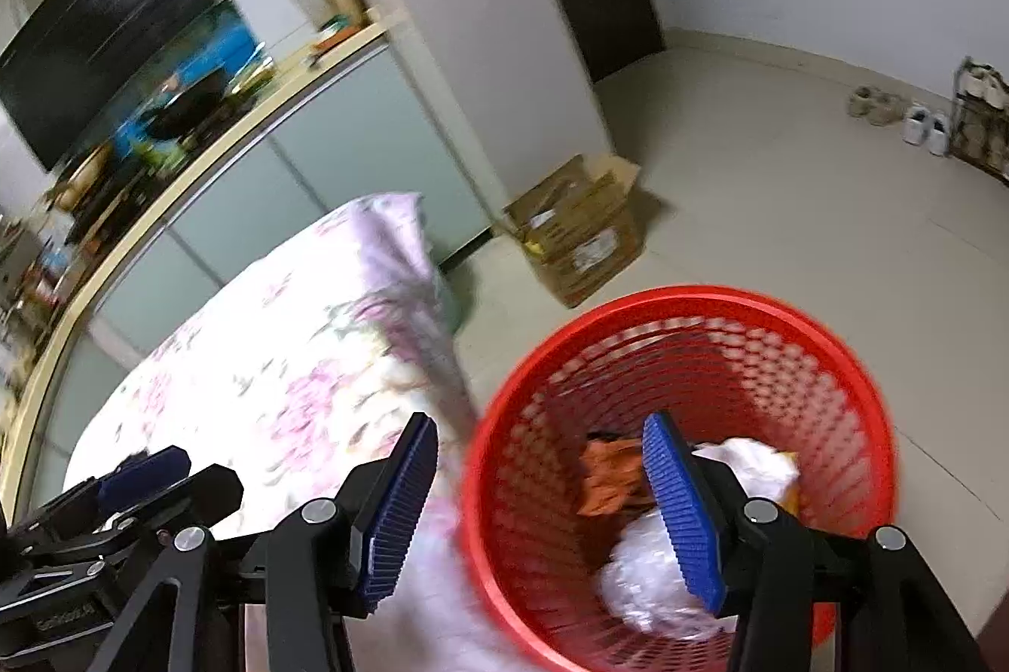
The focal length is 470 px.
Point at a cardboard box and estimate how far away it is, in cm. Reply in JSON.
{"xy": [576, 230], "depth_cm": 106.0}
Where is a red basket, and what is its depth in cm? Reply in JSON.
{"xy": [735, 363], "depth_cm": 26.0}
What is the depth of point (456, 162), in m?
1.27
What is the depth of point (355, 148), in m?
1.09
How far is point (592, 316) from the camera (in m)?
0.26
